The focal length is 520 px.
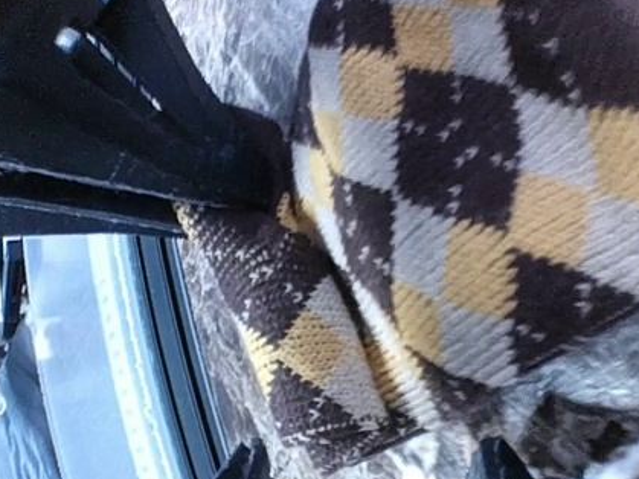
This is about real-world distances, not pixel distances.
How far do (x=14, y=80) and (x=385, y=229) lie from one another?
77 millimetres

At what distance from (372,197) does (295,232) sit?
0.028 m

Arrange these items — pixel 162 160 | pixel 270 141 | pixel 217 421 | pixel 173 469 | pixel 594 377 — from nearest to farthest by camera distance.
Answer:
1. pixel 594 377
2. pixel 162 160
3. pixel 270 141
4. pixel 217 421
5. pixel 173 469

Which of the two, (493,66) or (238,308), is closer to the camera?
(493,66)

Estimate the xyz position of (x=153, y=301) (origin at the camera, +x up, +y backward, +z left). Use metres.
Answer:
(-0.030, -0.252, 0.083)

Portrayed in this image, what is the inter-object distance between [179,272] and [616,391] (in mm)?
189

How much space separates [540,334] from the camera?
80 millimetres

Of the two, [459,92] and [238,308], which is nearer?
[459,92]

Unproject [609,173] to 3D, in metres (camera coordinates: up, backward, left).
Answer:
(0.011, -0.072, -0.045)

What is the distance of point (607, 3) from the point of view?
0.236 feet

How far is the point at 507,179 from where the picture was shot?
0.085 metres

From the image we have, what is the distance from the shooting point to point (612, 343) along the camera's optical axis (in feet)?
0.260

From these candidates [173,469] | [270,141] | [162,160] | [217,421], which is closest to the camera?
[162,160]

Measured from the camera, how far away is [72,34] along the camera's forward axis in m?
0.096

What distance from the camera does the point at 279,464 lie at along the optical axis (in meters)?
0.161

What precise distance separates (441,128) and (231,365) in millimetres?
127

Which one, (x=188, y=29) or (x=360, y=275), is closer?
(x=360, y=275)

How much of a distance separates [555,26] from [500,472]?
76 mm

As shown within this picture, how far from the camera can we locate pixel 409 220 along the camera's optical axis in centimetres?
9.9

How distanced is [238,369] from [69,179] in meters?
0.108

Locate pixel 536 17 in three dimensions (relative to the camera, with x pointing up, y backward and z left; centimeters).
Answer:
(4.0, -8.1, -3.7)

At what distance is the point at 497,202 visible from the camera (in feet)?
0.281

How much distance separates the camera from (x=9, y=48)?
78mm
